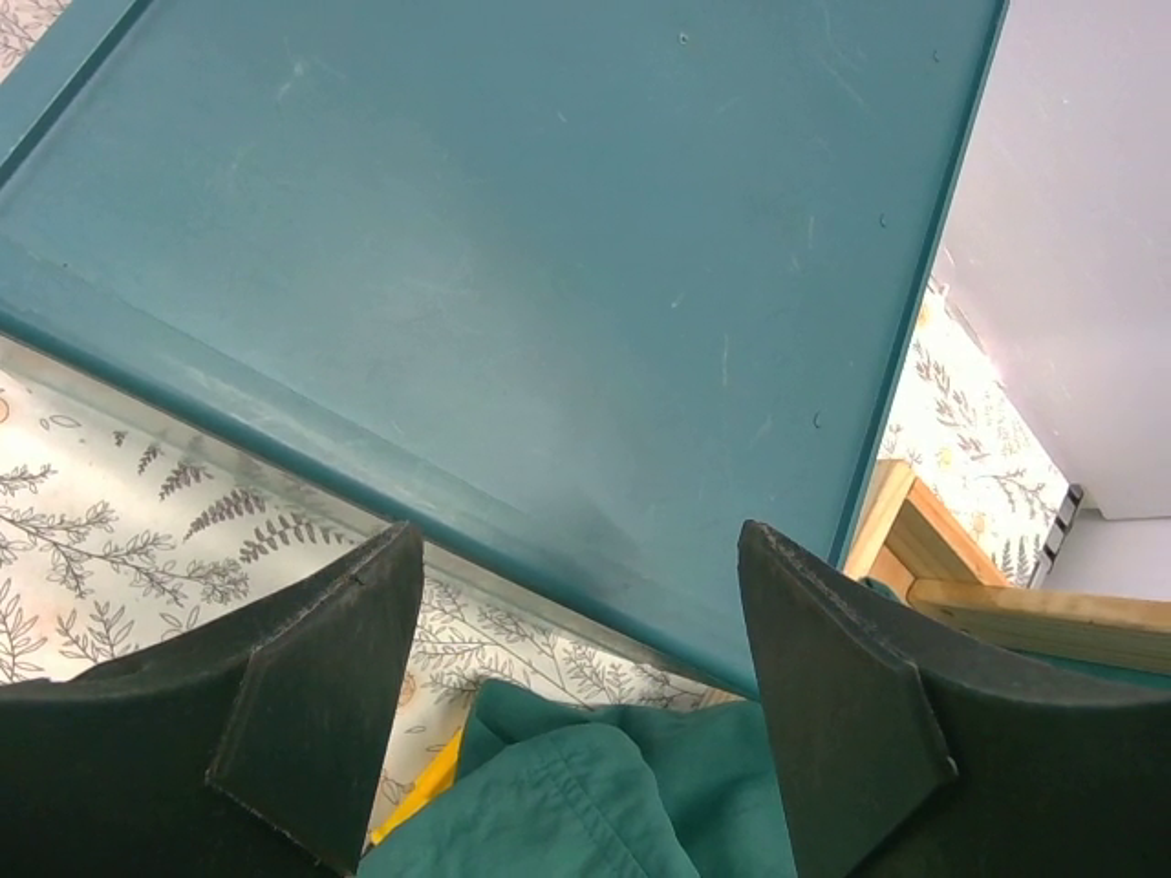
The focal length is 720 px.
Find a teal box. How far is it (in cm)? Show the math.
Position in the image: (547, 238)
Endpoints: (67, 108), (900, 354)
Size in pixels = √((900 − 67)² + (354 − 108)²) = 869 px
Physical size ≈ 23.5 cm
Distance = focal length × physical size / size in pixels = 720 × 23.5 / 869 = 19.5 cm
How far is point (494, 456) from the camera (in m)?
0.17
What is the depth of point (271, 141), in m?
0.16
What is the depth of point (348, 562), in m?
0.12
